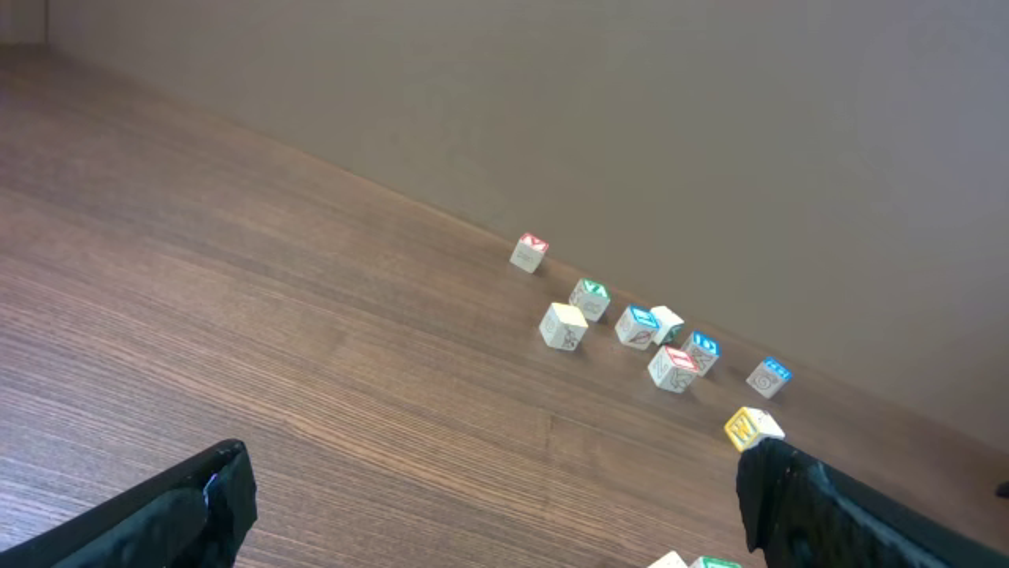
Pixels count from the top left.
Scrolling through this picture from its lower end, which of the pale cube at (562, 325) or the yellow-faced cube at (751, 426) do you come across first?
the yellow-faced cube
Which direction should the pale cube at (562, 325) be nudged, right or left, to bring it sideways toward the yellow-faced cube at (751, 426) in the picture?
right
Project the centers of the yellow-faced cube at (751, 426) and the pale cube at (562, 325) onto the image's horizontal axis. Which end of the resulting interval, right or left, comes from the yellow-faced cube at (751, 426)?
right
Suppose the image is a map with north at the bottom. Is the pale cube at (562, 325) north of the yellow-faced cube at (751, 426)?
no
